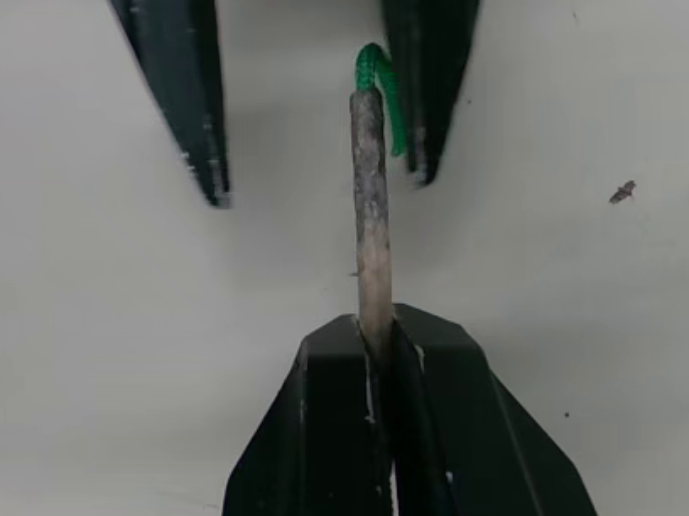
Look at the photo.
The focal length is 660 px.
Of the pair the surface at (429, 378) and the surface at (679, 228), the one farther out is the surface at (679, 228).
The estimated distance from the surface at (429, 378) to the surface at (460, 427) is 0.8 cm.
From where the picture was taken, the surface at (460, 427) is about 6.8 cm away.
The estimated depth of the surface at (119, 280) from the camera is 14.2 cm.
The segment joining the surface at (119, 280) and the surface at (566, 467) has a length of 10.5 cm.
Seen from the camera, the surface at (36, 182) lies at a depth of 14.8 cm.
